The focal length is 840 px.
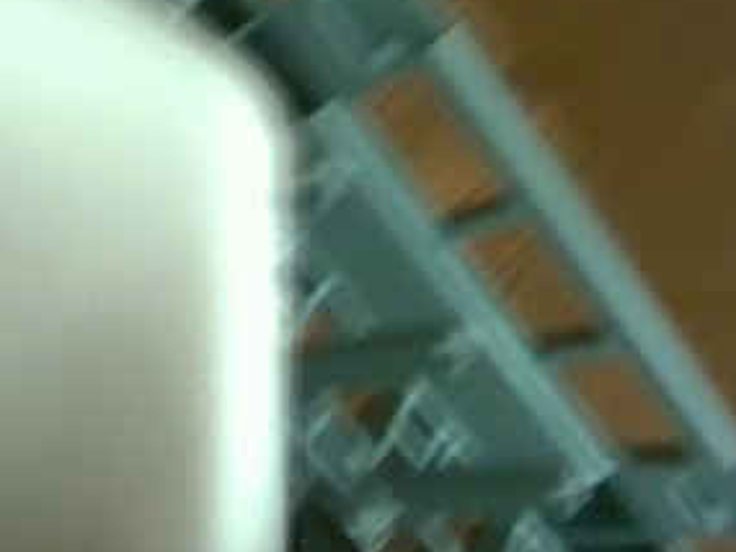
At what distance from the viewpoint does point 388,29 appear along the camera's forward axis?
0.218 meters

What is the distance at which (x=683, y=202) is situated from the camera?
0.467 m

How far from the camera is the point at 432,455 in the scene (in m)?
0.283

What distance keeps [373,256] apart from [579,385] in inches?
3.01

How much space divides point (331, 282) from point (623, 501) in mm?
123

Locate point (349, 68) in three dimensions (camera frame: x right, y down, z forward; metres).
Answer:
(-0.005, -0.056, 0.227)

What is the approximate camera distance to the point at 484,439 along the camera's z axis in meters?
0.287

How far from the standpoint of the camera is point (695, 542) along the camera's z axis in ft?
0.986

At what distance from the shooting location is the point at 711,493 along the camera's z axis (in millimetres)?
284

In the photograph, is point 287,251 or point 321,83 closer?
point 321,83

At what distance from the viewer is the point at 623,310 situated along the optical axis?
0.250 metres

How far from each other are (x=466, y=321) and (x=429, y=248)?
0.027m

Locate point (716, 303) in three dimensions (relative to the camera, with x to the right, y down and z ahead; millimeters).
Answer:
(186, 14, 497)

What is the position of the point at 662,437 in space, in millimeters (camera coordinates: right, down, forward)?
(87, 49, 277)

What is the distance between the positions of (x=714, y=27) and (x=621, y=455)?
0.222 metres

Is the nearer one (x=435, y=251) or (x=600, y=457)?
(x=435, y=251)

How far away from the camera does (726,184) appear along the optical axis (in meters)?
0.453

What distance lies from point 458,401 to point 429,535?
0.045 metres

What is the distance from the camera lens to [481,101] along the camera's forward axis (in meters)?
0.224

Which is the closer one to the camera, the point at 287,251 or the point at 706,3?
the point at 287,251

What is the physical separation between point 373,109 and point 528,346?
8.9cm

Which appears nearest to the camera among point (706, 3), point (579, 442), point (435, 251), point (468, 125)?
point (468, 125)

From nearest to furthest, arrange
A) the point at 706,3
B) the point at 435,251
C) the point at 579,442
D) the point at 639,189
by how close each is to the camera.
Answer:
the point at 435,251
the point at 579,442
the point at 706,3
the point at 639,189
